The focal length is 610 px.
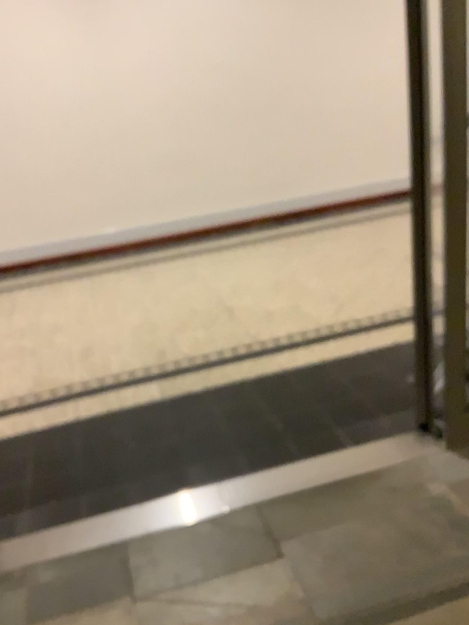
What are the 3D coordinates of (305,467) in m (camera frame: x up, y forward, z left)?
(-0.56, 2.19, -0.26)

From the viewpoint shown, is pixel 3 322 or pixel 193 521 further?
pixel 3 322

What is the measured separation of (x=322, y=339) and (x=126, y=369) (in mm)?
1065

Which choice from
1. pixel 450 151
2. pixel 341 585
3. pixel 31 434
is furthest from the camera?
pixel 31 434

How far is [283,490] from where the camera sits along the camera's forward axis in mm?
2094

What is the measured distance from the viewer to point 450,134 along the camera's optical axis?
1.89 m

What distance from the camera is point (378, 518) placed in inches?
75.2

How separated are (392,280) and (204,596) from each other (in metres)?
2.78

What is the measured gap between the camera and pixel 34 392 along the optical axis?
308cm

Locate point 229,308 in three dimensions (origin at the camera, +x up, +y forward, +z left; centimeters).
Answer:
(3, 392, 3)

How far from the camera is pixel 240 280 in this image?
14.5 ft

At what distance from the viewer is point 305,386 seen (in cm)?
280

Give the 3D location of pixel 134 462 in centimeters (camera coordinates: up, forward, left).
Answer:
(-59, 238, 39)

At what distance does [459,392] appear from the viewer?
6.96ft

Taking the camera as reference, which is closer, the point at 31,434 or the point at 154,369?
the point at 31,434

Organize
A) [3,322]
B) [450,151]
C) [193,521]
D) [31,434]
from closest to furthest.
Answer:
[450,151] → [193,521] → [31,434] → [3,322]

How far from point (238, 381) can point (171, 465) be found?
72cm

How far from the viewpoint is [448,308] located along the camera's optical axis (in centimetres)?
203

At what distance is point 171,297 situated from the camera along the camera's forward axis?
169 inches

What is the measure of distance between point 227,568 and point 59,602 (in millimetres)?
497

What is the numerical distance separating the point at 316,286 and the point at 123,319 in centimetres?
131

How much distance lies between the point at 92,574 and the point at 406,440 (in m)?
1.23
